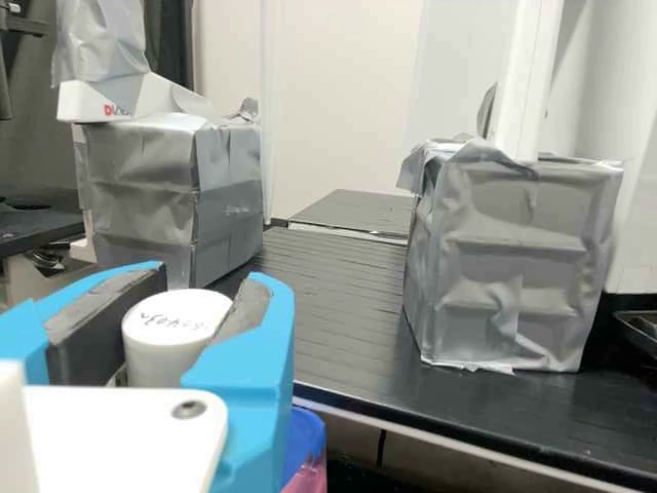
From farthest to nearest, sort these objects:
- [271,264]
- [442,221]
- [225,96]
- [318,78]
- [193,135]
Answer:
[225,96]
[318,78]
[271,264]
[193,135]
[442,221]

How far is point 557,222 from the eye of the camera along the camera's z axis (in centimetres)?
22.5

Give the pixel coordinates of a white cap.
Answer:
(169, 333)

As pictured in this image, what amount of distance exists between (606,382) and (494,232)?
0.103 m

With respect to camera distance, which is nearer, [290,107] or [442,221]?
[442,221]

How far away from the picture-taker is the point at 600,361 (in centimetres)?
26.1

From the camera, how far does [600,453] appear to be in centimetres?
19.0

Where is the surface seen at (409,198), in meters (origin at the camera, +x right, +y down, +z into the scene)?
(0.121, -0.076, 0.709)

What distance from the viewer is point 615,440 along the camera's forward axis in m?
0.199

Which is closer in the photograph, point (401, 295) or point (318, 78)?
point (401, 295)

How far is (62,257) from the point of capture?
384 millimetres

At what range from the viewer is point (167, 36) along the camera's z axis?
106.4 cm

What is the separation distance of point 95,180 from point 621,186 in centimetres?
32.7

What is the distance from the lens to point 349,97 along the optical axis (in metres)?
1.020

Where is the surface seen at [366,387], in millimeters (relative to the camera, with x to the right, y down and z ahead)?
(17, 71, 225)

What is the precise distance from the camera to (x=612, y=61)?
251 millimetres

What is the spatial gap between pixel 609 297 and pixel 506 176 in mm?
103

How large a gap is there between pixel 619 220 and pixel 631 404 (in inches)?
3.72
